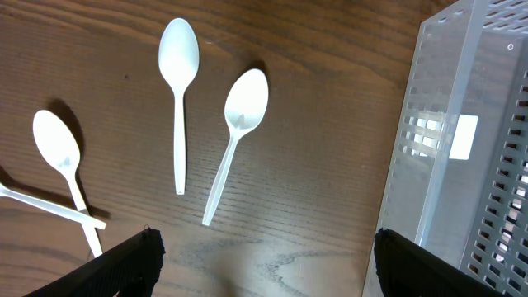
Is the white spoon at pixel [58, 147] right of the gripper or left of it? Confirmed: left.
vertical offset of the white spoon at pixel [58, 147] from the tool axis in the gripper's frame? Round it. Shift 4 cm down.
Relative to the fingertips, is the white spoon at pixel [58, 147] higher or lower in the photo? In the photo, the white spoon at pixel [58, 147] appears higher than the fingertips.
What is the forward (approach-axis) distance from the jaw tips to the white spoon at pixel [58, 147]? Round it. 16 cm ahead.
